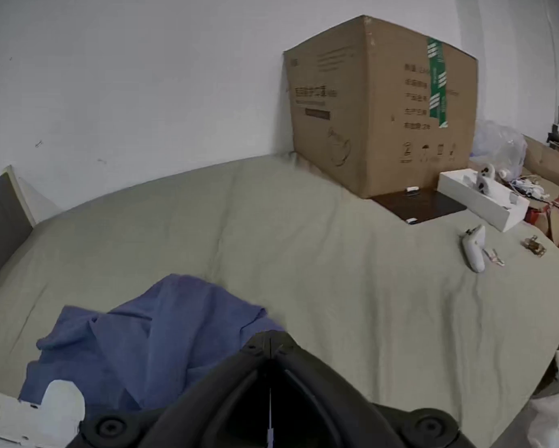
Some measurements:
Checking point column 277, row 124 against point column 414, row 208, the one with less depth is point column 414, row 208.
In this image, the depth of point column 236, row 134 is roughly forty inches.
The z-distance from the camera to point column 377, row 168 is twenty-three inches.
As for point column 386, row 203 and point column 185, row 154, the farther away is point column 185, row 154.
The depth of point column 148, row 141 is thirty-five inches.
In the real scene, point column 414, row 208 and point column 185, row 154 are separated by thirty-seven inches, point to point.
